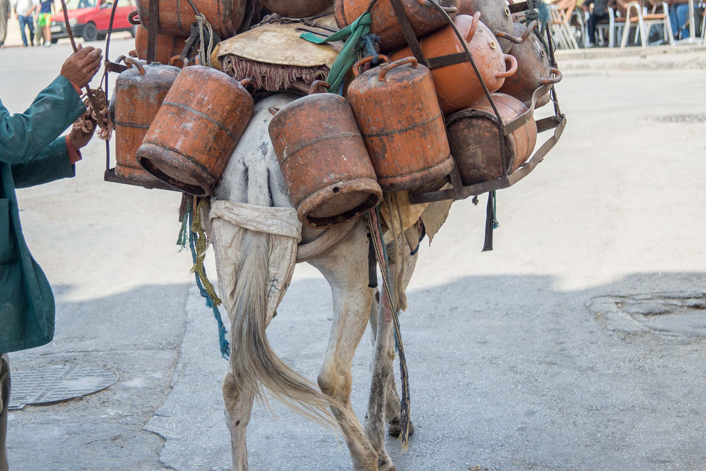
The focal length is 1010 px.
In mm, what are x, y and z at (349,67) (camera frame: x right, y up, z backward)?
(-12, 528, -3164)

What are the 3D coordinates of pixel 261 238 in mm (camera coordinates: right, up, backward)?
(-281, -8, -3147)

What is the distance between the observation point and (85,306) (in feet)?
20.6

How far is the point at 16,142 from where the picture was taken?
314 centimetres

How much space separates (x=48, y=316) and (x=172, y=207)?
16.1 ft

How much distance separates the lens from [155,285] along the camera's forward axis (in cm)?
666

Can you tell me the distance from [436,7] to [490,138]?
1.49 feet

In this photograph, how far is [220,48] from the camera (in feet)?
10.9

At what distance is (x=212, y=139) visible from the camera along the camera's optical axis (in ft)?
9.97

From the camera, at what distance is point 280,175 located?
312 centimetres

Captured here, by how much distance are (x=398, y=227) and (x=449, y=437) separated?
1074 mm

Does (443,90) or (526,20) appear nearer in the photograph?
(443,90)

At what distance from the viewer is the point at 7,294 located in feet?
10.8

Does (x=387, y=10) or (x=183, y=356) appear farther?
(x=183, y=356)

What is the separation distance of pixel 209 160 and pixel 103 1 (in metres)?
24.0

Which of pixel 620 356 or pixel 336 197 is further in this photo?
pixel 620 356

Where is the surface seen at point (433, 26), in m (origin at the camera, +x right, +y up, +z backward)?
(0.25, 0.66, -3.15)

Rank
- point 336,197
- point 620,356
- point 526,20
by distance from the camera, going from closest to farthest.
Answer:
point 336,197, point 526,20, point 620,356

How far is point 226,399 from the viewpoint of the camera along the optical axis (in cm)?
328

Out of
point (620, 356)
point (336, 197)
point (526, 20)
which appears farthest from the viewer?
point (620, 356)

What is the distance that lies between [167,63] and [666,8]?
13.0 meters

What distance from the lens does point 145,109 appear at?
3233 millimetres

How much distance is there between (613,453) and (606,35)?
15.1m
